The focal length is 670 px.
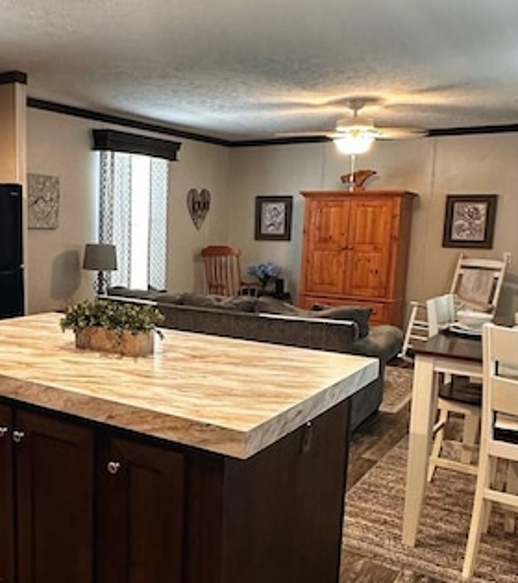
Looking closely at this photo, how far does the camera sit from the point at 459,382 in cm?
414

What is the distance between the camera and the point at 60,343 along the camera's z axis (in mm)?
2609

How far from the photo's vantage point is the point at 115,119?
6.57m

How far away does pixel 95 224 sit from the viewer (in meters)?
6.48

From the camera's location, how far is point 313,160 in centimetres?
833

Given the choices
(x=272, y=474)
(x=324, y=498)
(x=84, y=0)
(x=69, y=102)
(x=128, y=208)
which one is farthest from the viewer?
(x=128, y=208)

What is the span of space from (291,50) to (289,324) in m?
1.64

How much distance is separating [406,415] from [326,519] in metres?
3.01

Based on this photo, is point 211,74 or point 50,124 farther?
point 50,124

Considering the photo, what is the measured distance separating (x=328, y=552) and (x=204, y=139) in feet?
20.8

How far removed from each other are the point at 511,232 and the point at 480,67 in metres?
3.04

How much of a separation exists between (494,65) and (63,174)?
11.6 ft

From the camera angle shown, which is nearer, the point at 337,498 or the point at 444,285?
the point at 337,498

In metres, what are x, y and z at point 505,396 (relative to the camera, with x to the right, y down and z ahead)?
(0.95, 0.43, 2.86)

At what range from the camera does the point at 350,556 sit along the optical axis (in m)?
3.07

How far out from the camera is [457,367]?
318 cm

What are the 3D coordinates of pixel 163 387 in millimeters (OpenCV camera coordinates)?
(-296, 295, 2013)

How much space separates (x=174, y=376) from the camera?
2.17 m

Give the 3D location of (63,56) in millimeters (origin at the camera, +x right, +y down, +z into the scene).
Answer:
(-1247, -1476, 4209)

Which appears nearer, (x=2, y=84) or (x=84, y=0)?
(x=84, y=0)

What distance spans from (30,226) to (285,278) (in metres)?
3.79

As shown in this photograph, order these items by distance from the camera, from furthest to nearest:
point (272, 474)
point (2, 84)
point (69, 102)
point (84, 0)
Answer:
point (69, 102)
point (2, 84)
point (84, 0)
point (272, 474)

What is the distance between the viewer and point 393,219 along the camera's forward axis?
7.49 meters
